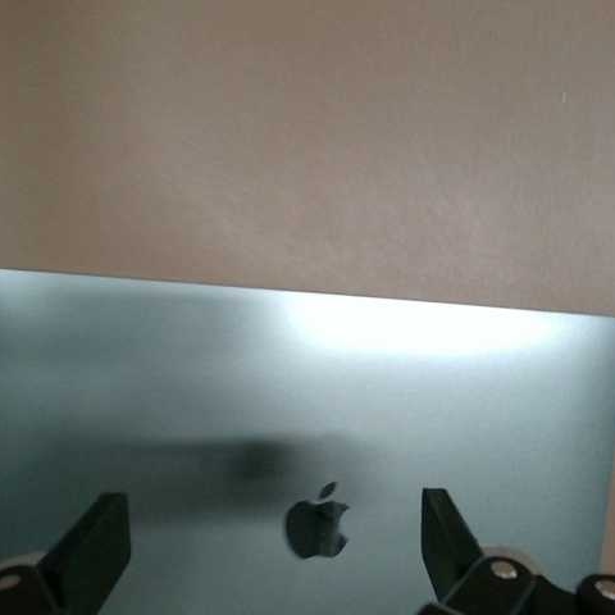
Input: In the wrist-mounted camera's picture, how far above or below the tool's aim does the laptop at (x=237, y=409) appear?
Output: up 0.5 inches
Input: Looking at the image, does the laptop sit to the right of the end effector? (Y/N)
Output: N
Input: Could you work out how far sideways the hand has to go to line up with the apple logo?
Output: right 0.5 inches
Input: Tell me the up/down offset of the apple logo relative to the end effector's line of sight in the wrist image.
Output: down 1.7 inches
